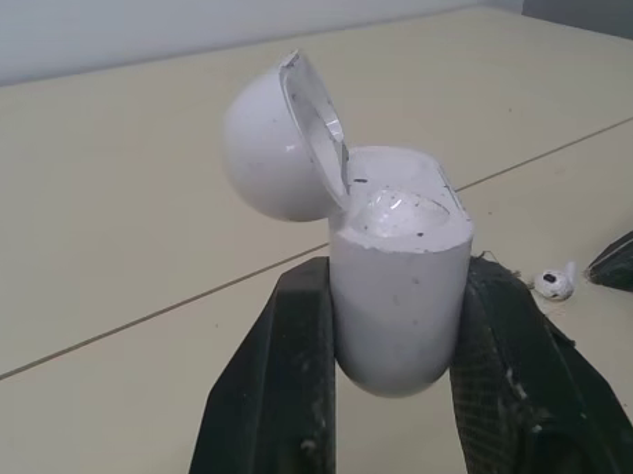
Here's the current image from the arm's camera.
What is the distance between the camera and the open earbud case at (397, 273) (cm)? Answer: 7.1 centimetres
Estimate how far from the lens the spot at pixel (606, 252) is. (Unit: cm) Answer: 26.4 centimetres
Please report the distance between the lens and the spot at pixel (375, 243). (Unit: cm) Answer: 7.2 centimetres
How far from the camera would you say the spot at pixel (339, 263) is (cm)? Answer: 7.7 centimetres
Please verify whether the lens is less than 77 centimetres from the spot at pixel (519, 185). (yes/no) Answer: Yes
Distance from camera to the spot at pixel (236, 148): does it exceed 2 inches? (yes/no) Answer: Yes
